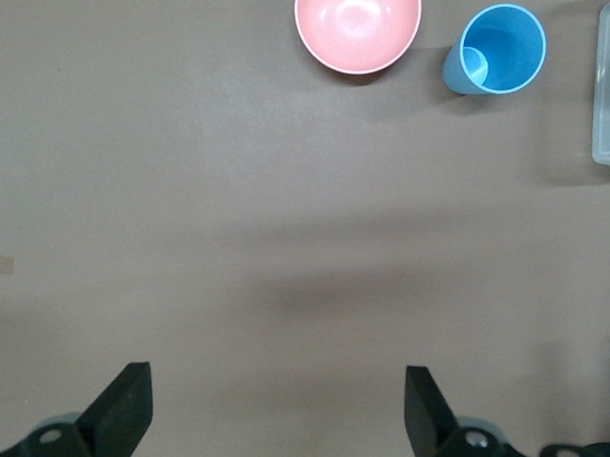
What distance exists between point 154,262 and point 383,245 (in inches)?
11.44

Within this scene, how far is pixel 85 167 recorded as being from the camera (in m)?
0.533

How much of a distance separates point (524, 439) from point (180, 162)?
58.6cm

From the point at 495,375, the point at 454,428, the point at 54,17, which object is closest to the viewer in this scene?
the point at 454,428

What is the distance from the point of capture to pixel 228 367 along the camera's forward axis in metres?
0.575

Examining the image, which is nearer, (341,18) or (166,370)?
(341,18)

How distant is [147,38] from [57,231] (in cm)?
26.6

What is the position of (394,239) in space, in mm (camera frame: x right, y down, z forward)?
(112, 13, 540)

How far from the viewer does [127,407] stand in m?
0.132

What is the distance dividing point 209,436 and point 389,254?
34.9cm

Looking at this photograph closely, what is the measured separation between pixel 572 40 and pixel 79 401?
0.777 meters

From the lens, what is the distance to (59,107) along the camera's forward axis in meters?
0.521

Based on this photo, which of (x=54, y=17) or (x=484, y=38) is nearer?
(x=484, y=38)

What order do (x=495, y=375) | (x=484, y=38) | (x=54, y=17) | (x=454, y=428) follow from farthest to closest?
1. (x=495, y=375)
2. (x=54, y=17)
3. (x=484, y=38)
4. (x=454, y=428)

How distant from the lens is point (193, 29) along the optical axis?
1.648 feet

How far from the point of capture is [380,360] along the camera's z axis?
56.9cm

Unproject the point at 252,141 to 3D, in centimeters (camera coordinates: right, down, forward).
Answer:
(-6.4, -10.7, 52.3)

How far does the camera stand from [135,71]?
20.16 inches

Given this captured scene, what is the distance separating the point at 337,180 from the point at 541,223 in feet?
0.858

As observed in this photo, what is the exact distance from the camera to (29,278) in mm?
560

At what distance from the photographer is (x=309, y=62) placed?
1.660ft

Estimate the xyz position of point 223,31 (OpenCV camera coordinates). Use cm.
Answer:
(-9.6, -23.2, 50.2)

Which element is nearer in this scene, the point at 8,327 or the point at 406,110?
the point at 406,110
